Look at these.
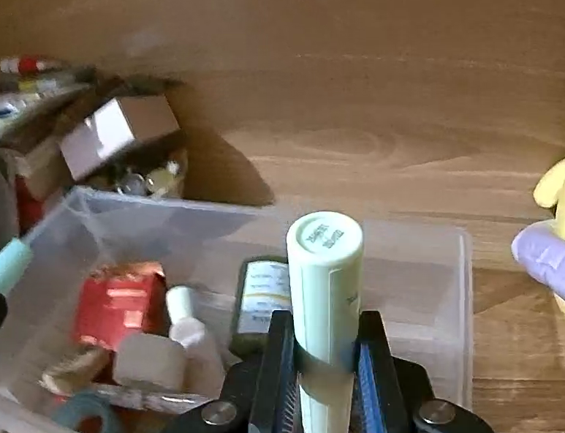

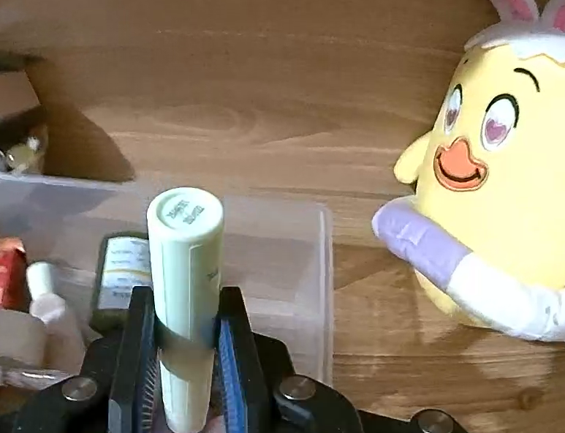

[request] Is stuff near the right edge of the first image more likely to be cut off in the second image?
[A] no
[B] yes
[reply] A
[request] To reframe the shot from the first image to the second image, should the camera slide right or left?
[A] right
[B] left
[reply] A
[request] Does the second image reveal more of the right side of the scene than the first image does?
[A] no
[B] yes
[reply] B
